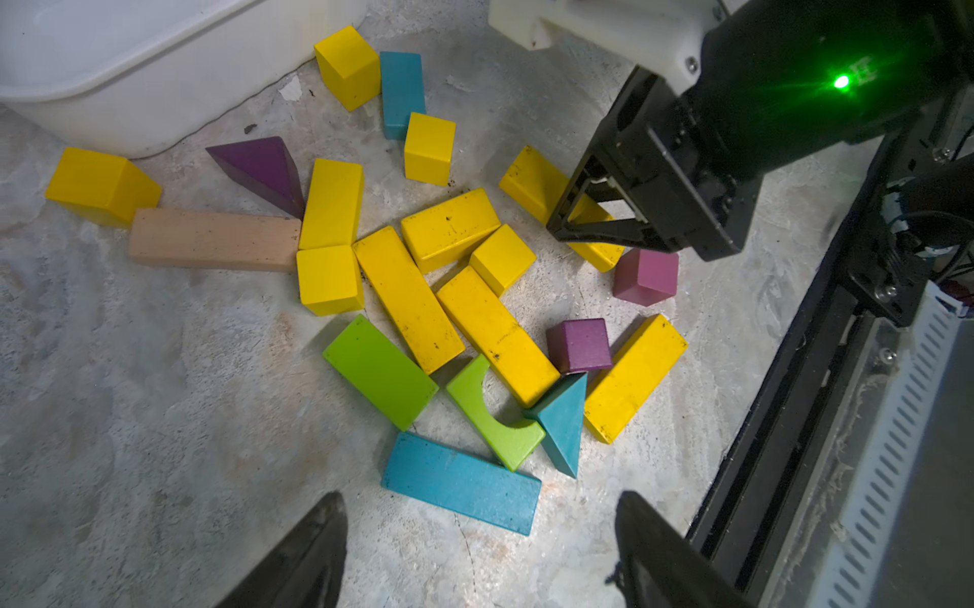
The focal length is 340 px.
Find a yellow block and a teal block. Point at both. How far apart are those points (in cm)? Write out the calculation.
Yellow block: at (99, 186), depth ≈ 18.2 cm
Teal block: at (438, 476), depth ≈ 19.5 cm
Offset across the image ≈ 23.4 cm
Depth offset = 19.5 - 18.2 = 1.3 cm
Total distance = √(offset across the image² + depth offset²) = √(23.4² + 1.3²) = 23.4 cm
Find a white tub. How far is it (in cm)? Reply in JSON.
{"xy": [119, 72], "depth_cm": 16.3}
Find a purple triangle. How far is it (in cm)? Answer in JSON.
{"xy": [258, 163], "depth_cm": 20.0}
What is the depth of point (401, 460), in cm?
19.2
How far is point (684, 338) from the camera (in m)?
0.238
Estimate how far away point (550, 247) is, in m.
0.252
